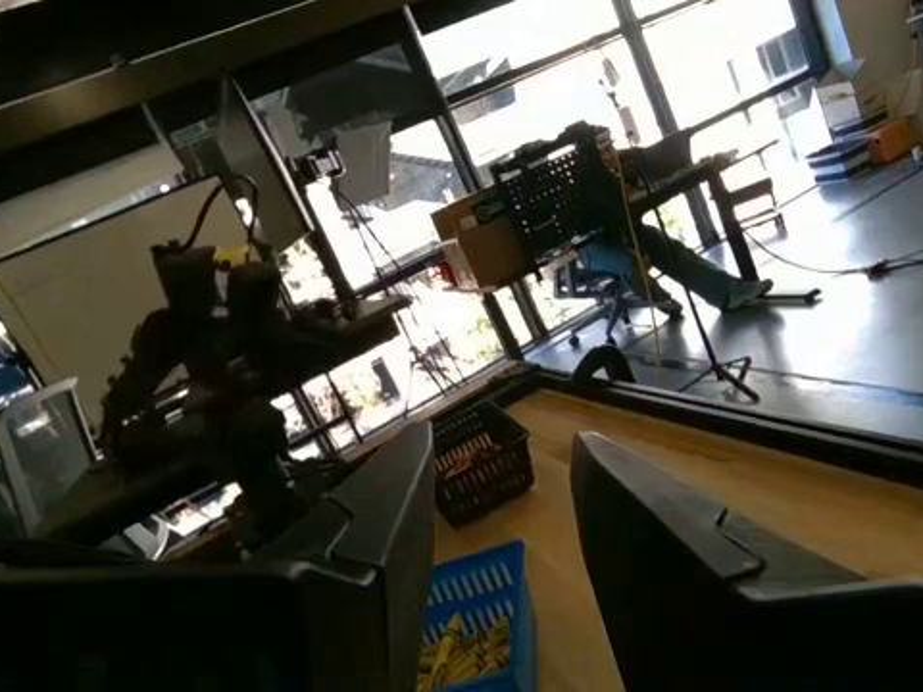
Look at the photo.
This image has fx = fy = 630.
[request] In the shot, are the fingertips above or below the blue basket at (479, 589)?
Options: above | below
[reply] above
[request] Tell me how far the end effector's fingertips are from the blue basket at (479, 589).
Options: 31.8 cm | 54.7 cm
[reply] 31.8 cm
